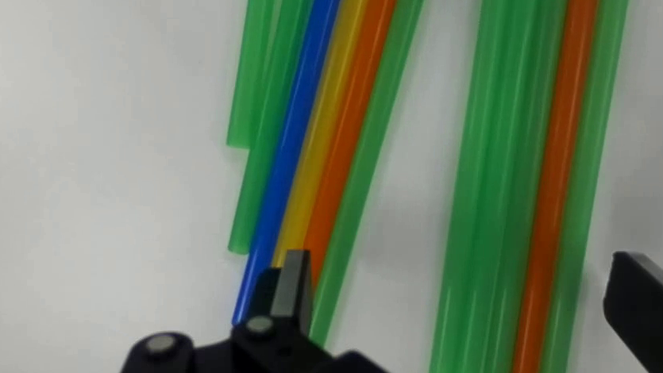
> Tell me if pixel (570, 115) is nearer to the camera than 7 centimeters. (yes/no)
No
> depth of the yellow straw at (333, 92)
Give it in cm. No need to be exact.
Maybe 17 centimeters.
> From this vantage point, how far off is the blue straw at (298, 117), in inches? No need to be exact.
The blue straw at (298, 117) sits about 7 inches away.
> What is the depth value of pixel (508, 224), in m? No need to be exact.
About 0.16 meters.
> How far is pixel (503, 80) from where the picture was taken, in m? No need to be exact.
Maybe 0.16 meters.
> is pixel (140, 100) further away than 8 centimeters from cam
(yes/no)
Yes
